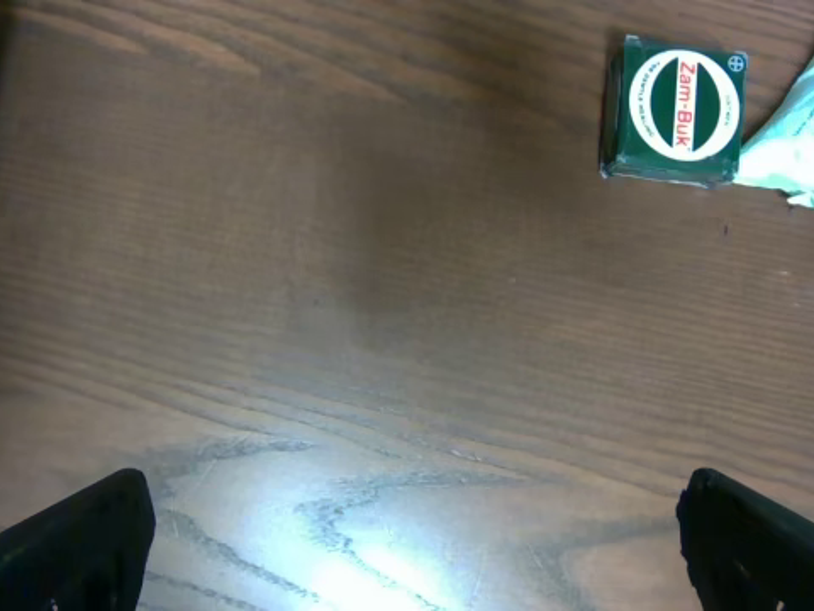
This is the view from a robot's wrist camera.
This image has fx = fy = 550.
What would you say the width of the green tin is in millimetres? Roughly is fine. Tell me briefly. Approximately 64 mm.
